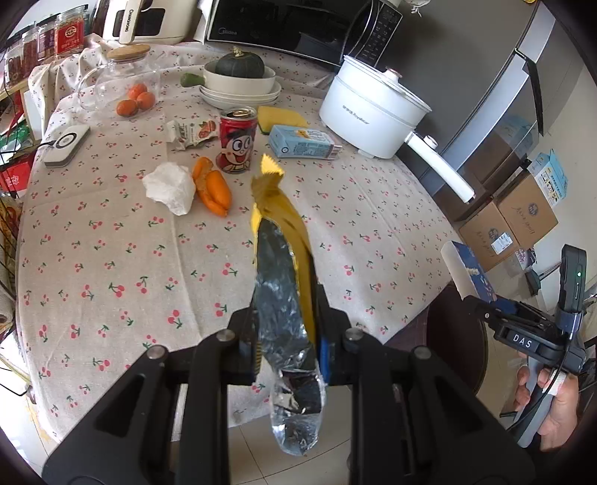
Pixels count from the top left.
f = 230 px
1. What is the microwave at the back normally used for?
It is normally used for heating food.
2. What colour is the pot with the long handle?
White
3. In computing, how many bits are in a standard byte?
Eight bits
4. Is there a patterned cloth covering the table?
Yes, the table is covered with a patterned cloth.
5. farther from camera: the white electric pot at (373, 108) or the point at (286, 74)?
the point at (286, 74)
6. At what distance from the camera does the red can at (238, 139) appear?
approx. 25.9 cm
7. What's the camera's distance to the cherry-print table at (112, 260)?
approx. 18.0 cm
